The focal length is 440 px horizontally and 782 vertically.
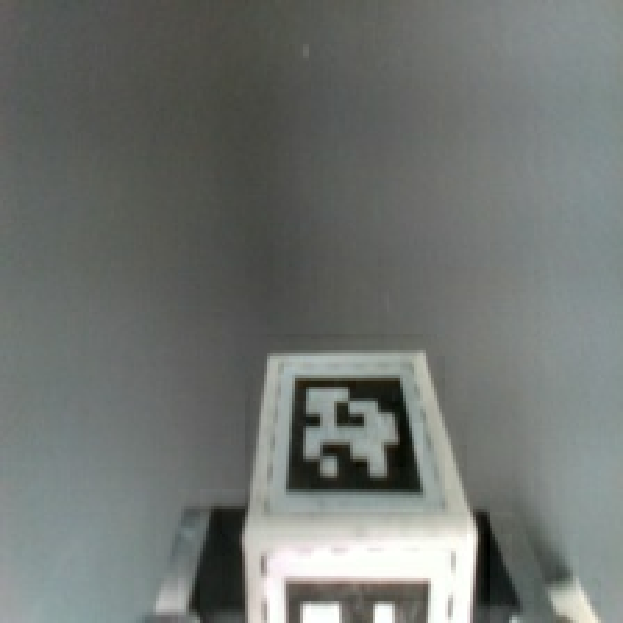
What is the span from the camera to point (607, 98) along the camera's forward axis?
0.124 m

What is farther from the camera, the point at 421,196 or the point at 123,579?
the point at 123,579

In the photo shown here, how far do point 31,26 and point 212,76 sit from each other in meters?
0.047

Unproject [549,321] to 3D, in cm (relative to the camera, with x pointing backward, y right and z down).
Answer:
(-13.7, 7.3, 0.3)

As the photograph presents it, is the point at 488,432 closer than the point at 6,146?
No

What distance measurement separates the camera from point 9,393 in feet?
0.447

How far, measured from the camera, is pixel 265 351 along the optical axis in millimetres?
136

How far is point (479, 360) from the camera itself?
0.456 ft

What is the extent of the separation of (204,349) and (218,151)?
3.5 cm

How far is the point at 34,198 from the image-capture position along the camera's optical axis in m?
0.125

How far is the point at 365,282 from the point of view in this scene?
0.133 metres

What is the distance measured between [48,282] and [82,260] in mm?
11

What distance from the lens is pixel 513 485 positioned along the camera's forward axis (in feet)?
0.487

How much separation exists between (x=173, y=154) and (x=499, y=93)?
0.300 feet

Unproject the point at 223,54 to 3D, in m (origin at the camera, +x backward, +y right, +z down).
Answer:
(-0.119, -0.025, -0.038)

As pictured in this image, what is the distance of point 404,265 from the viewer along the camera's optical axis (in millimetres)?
132

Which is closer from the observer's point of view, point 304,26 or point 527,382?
point 304,26

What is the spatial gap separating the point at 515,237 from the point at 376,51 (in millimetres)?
52

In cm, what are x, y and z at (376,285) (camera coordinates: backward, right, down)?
(-13.3, 1.9, -0.4)

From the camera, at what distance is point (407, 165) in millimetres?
126

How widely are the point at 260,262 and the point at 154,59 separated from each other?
0.042 meters
